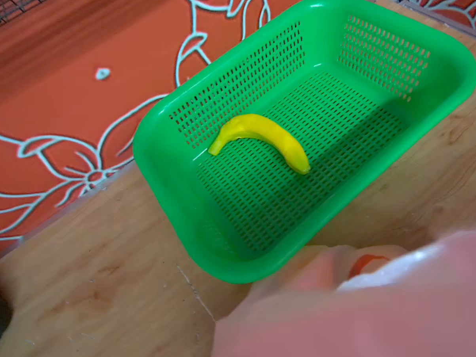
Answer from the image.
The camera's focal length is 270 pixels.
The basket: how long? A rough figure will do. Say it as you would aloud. Fifteen inches
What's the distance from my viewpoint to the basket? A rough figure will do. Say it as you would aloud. Seventeen inches
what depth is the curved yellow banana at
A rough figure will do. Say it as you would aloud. Sixteen inches
